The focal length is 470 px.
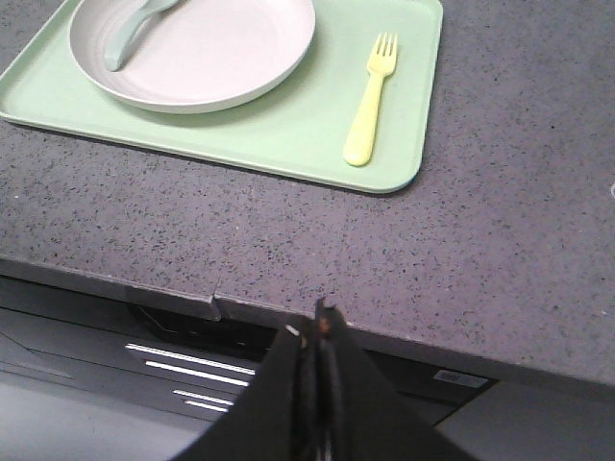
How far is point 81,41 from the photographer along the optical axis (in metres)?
0.435

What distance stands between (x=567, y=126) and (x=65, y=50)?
46.6 centimetres

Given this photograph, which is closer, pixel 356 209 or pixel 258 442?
pixel 258 442

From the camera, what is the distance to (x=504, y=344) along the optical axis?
0.309 m

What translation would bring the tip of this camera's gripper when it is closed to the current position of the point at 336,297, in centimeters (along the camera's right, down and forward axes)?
(1.9, 2.2, 21.0)

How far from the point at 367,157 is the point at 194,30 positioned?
0.228 metres

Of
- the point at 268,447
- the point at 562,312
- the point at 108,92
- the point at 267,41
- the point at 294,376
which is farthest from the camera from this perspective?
the point at 267,41

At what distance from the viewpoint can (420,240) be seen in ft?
1.151

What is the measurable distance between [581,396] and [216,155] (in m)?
0.312

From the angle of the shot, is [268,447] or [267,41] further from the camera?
[267,41]

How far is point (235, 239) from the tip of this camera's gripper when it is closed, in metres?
0.240

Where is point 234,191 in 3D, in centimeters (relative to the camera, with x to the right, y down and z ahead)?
(-5.5, -2.2, 37.4)

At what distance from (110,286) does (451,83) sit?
340 mm

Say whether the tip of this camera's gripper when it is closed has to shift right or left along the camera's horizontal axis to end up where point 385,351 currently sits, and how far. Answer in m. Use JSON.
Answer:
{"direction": "right", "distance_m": 0.054}

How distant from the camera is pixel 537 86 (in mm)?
439

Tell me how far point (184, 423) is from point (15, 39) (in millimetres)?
883

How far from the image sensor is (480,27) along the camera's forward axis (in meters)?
0.485

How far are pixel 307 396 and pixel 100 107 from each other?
400mm

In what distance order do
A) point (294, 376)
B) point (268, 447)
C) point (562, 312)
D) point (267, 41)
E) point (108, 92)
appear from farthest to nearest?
point (267, 41), point (108, 92), point (562, 312), point (294, 376), point (268, 447)

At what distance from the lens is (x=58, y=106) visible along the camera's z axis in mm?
419

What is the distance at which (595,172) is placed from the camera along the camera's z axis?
38.6 cm

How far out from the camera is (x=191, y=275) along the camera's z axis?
33.4 centimetres

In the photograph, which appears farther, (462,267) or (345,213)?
(345,213)

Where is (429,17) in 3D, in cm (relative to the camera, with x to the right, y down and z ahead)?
(12.8, -20.6, 48.8)

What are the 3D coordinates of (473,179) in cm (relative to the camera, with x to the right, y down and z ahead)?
(13.5, -3.2, 38.1)

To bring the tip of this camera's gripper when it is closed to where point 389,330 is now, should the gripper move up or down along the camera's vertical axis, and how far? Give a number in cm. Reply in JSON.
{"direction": "down", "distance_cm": 4.2}

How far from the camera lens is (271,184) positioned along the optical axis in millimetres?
378
